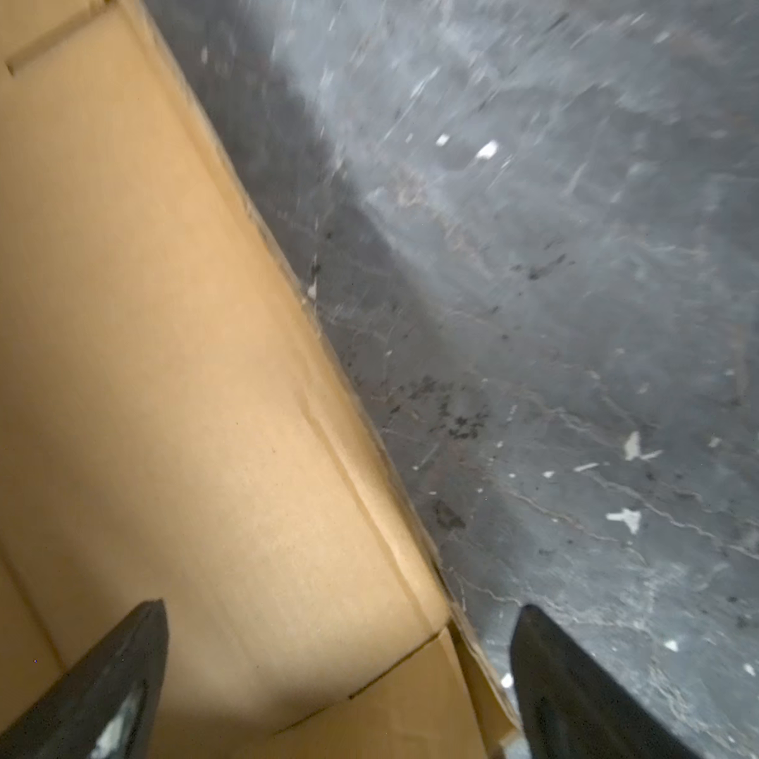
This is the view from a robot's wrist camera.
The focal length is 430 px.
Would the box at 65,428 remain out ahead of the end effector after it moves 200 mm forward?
Nope.
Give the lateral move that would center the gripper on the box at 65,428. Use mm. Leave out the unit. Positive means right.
-110
